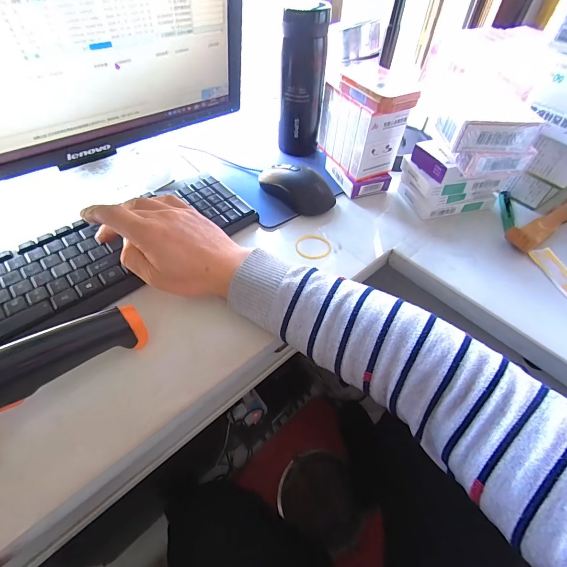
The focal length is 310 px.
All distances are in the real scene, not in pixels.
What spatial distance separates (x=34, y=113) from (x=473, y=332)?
21.09 inches

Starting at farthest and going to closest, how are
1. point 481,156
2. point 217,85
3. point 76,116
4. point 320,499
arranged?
1. point 320,499
2. point 217,85
3. point 76,116
4. point 481,156

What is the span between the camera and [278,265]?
0.943 feet

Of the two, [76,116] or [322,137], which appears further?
[322,137]

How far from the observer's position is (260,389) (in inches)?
36.37

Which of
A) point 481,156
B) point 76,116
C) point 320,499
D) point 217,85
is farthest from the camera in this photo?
point 320,499

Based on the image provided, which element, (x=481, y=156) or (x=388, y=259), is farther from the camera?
(x=388, y=259)

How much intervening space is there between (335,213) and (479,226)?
18.3 cm

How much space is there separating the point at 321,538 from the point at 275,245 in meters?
0.76

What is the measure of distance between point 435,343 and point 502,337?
156mm

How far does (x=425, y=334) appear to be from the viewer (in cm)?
22.8

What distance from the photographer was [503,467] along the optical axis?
0.627ft

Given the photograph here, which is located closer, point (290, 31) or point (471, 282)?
point (471, 282)

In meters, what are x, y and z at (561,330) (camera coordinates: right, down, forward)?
(0.272, 0.046, 0.306)

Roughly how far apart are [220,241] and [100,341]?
0.13 meters

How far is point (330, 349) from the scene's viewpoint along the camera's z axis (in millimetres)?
256

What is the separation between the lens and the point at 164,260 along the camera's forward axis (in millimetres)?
272

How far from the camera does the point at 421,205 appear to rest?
40.5 cm

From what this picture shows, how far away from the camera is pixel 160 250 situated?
0.885ft

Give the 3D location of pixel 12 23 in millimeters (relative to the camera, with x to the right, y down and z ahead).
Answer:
(-238, -229, 275)

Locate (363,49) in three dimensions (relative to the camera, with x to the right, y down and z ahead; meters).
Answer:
(0.126, -0.369, 0.493)

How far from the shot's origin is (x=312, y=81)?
42.7 centimetres

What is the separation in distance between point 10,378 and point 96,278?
0.12 metres
